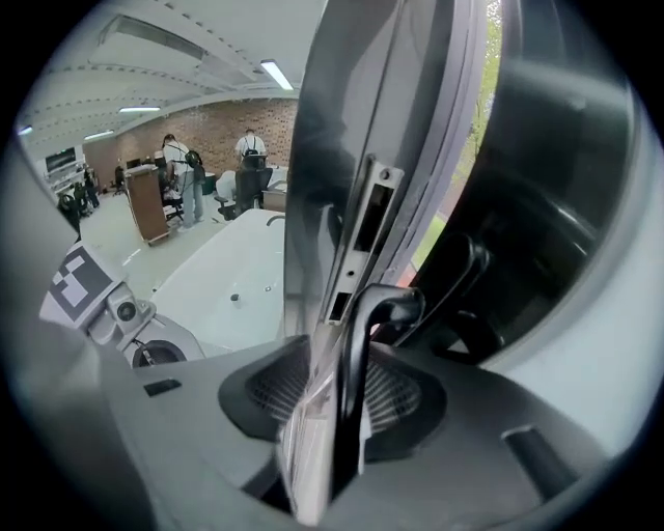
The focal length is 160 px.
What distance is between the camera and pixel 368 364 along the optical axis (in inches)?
3.19

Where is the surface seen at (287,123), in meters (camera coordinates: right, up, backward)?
(-1.042, 3.058, -2.691)

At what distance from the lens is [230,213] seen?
1516mm

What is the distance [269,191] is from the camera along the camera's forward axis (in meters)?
1.61

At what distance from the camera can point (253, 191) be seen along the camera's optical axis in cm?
149.2

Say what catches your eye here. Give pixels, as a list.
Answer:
- latch plate [363,233]

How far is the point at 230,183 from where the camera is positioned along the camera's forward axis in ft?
9.54

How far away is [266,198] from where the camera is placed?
1.65 metres

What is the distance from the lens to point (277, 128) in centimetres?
275.4

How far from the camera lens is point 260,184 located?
153.5 cm
